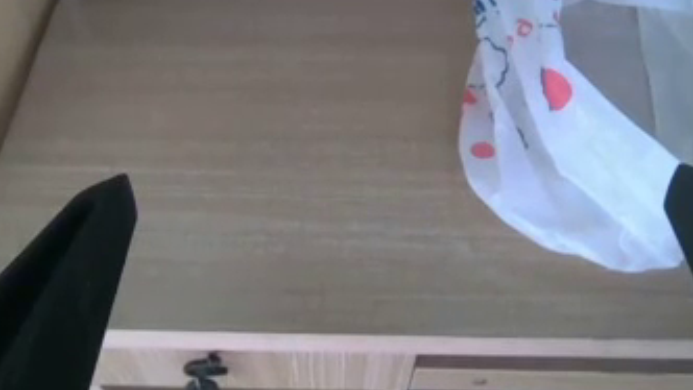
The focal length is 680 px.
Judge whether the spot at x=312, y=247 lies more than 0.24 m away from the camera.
Yes.

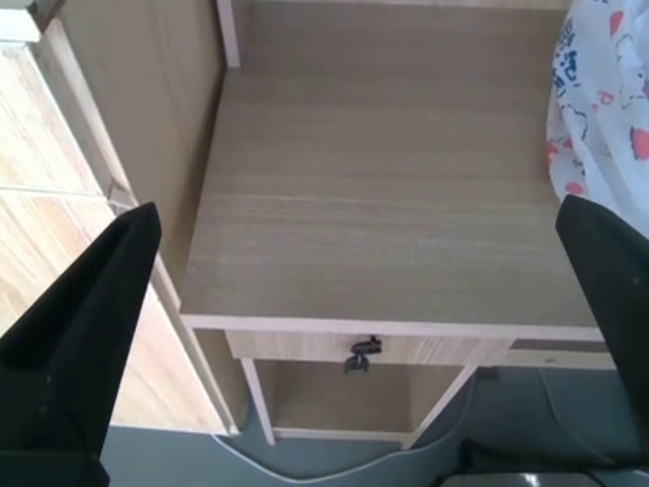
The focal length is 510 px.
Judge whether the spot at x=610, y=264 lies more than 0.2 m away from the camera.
No.

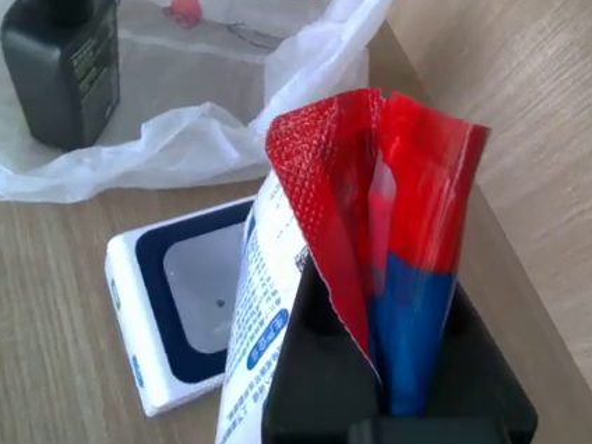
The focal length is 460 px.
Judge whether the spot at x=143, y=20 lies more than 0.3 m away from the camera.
Yes.

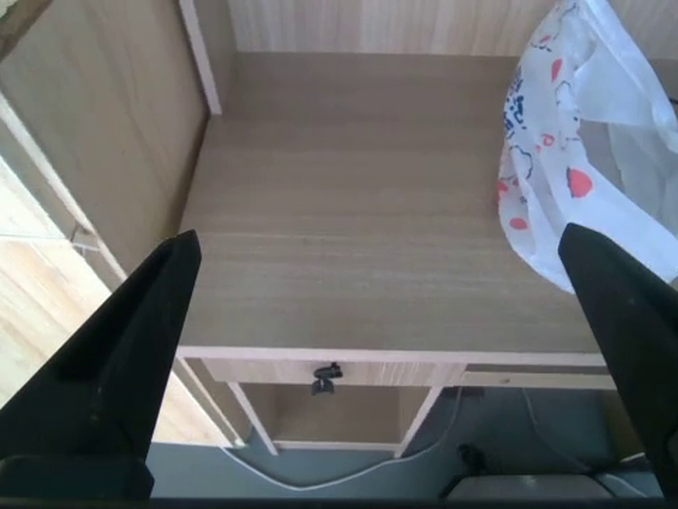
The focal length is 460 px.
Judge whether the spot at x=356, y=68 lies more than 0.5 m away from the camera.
Yes.

